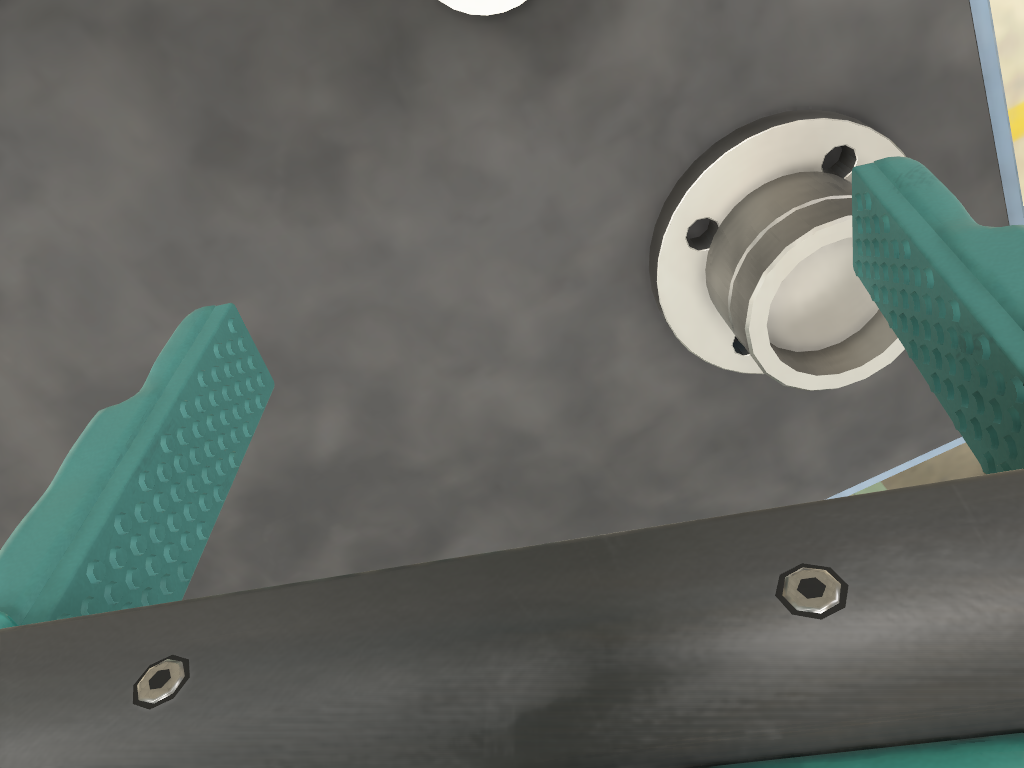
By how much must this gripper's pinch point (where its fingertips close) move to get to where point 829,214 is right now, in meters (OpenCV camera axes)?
(0.117, -0.047, 0.165)

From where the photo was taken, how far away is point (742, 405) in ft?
1.430

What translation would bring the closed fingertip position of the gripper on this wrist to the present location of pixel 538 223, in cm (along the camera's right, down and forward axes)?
(0.7, -5.3, 21.5)

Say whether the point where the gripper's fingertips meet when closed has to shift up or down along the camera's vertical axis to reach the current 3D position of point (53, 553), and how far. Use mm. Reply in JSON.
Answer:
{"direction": "down", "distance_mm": 39}

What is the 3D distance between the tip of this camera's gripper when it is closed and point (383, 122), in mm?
211

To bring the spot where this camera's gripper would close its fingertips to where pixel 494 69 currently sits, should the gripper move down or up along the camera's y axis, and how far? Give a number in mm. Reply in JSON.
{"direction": "up", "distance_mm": 107}

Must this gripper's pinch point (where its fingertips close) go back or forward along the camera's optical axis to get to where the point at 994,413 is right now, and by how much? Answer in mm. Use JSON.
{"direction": "back", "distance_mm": 55}

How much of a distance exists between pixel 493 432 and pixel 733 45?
210 millimetres

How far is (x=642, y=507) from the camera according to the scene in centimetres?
46.6

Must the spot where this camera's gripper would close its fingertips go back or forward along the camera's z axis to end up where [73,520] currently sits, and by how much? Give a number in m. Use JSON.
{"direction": "back", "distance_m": 0.043}

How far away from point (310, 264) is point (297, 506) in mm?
139

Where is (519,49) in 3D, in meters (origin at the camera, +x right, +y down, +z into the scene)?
(0.003, -0.132, 0.326)

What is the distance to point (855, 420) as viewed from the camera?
45.1cm

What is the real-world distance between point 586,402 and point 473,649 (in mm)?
363

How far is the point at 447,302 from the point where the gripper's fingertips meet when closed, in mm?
233

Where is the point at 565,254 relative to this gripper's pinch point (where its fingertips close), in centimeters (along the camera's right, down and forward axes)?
(2.0, -4.1, 22.5)

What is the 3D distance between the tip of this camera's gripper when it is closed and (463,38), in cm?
20.7

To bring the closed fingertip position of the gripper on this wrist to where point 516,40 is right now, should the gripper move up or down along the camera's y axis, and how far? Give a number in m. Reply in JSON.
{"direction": "up", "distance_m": 0.116}

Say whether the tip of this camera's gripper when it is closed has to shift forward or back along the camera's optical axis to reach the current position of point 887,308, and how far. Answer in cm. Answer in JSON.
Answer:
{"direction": "back", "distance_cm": 2.0}

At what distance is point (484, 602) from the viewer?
2.54 inches
